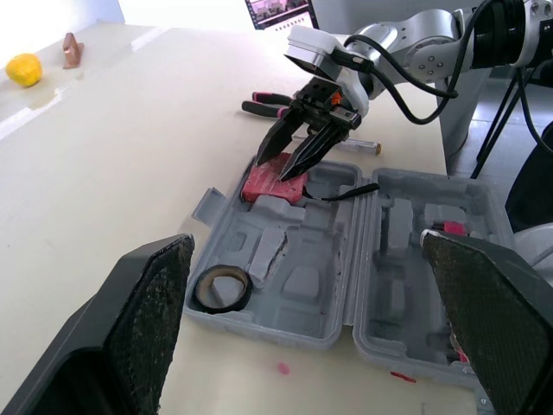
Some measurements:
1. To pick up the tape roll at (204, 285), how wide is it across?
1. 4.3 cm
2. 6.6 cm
1
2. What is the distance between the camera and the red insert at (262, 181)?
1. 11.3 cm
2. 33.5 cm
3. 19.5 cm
2
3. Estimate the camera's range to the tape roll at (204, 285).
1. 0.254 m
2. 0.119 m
1
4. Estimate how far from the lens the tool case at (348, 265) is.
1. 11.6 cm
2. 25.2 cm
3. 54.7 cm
2
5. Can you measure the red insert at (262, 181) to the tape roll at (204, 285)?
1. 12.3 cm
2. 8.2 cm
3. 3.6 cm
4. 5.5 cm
1
